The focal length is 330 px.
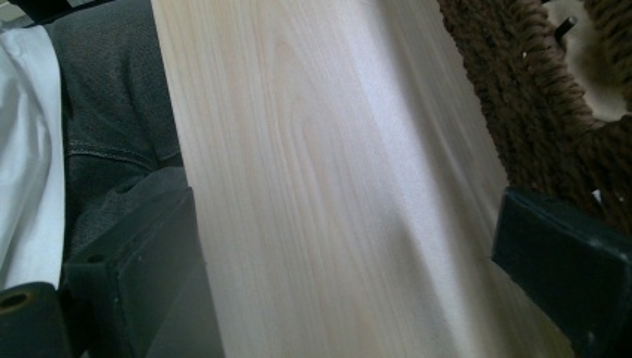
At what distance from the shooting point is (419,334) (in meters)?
0.151

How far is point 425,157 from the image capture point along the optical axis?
16.7 centimetres

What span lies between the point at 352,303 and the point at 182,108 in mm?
144

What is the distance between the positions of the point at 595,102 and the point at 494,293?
0.102 m

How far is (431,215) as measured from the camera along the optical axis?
16.1 cm

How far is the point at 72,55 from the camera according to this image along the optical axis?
0.947 feet

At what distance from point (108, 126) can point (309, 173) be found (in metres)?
0.216

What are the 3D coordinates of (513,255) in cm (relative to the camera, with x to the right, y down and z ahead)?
(5.2, 2.0, 8.4)

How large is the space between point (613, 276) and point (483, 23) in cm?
12.5

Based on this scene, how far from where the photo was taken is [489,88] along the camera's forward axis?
155mm

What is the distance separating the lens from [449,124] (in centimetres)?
16.8

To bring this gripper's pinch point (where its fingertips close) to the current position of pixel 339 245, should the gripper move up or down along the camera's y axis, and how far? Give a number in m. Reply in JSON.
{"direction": "down", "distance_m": 0.027}

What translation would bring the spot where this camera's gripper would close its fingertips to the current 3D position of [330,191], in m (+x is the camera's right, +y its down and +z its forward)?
(-0.001, 0.000, 0.057)

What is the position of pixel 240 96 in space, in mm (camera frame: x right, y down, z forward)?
(-43, -48, 187)

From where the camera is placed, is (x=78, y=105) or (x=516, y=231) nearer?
(x=516, y=231)

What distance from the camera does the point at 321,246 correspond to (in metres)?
0.165

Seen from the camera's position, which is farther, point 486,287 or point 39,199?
point 39,199

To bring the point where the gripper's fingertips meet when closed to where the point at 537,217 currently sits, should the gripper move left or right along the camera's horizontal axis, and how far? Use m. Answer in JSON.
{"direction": "right", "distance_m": 0.043}

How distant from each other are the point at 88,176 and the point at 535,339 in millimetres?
316

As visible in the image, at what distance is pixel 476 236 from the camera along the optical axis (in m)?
0.157

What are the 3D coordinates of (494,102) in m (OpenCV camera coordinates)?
(0.085, -0.036, 0.154)

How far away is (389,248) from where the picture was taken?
16.1cm

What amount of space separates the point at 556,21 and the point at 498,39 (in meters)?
0.056

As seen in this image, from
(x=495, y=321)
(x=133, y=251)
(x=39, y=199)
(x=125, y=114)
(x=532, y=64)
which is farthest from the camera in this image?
(x=125, y=114)

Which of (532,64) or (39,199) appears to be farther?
(39,199)

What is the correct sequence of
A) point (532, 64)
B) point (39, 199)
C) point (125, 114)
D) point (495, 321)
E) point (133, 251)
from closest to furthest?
point (133, 251) → point (532, 64) → point (495, 321) → point (39, 199) → point (125, 114)

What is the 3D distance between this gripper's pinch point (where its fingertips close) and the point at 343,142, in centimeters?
6.7
